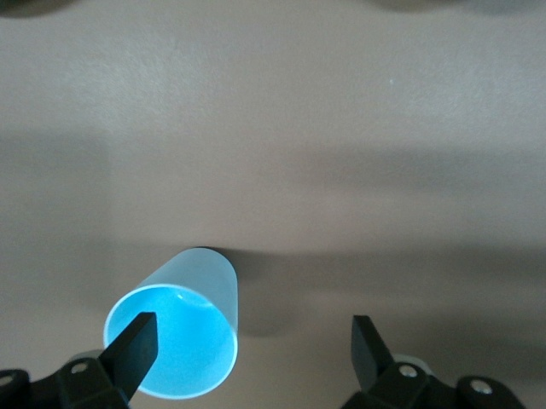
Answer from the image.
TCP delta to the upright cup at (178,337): 60 mm to the left, 38 mm down, 70 mm forward
